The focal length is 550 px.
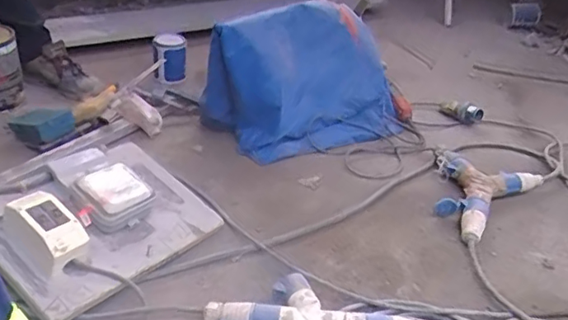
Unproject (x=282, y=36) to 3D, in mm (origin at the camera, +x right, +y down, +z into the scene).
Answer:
(-4, -323, 1452)

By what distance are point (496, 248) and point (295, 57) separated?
679 millimetres

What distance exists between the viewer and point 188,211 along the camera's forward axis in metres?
1.134

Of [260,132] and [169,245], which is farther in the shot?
[260,132]

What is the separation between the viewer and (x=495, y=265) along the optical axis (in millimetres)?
1171

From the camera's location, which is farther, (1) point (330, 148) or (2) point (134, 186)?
(1) point (330, 148)

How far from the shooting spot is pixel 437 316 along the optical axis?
96.7 centimetres

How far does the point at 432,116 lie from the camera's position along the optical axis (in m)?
1.746

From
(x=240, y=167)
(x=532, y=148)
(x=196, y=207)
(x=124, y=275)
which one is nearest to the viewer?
(x=124, y=275)

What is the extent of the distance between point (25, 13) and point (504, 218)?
1.324 meters

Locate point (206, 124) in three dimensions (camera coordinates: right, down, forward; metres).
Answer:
(-0.207, -0.093, 1.474)

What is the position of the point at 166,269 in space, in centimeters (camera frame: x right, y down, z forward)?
(-22.4, 20.9, 105.8)

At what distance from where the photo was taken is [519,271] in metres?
1.163

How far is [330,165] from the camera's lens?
55.35 inches

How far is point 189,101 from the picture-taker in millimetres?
1553

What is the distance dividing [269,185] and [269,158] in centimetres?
11.2

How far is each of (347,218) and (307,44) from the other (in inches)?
19.51

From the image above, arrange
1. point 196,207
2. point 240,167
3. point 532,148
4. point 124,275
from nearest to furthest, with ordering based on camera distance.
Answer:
point 124,275, point 196,207, point 240,167, point 532,148

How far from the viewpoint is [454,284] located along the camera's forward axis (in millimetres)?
1058

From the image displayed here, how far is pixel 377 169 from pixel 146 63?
2.525ft

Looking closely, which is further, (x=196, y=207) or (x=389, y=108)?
(x=389, y=108)

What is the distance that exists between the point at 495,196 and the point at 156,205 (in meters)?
0.758

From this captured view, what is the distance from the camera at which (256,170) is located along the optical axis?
4.465ft
